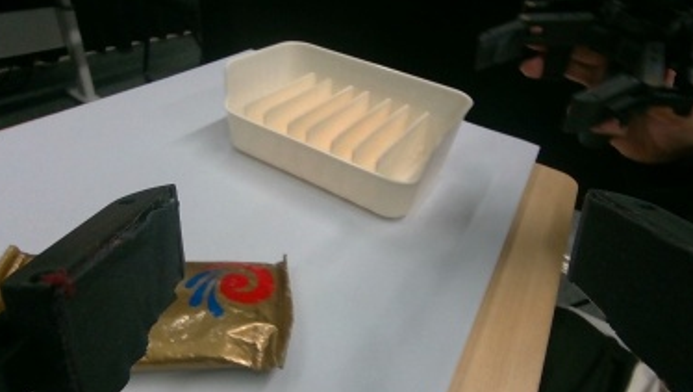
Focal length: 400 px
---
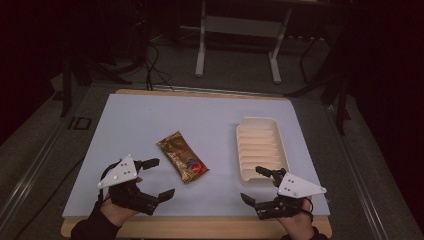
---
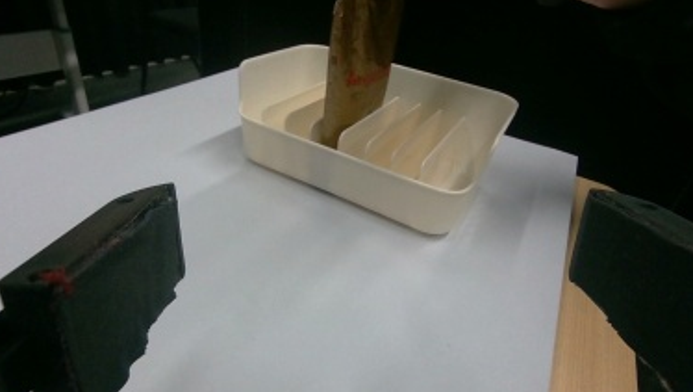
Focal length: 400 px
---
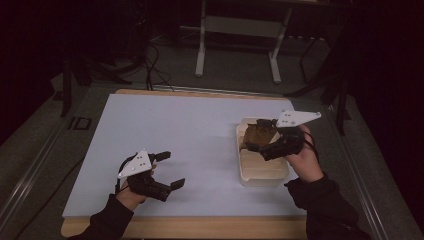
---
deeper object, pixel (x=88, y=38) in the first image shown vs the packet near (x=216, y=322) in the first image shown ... Pixel (x=88, y=38) in the first image shown
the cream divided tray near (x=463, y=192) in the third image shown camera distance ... 30 cm
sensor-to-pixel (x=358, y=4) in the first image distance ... 105 cm
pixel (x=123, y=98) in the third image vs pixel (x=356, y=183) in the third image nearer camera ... Pixel (x=356, y=183) in the third image
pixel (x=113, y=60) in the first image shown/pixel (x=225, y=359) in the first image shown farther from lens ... Pixel (x=113, y=60) in the first image shown
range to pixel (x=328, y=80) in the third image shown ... 33 cm
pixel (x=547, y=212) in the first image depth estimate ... 46 cm
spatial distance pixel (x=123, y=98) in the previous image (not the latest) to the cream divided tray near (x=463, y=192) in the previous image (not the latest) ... 206 cm
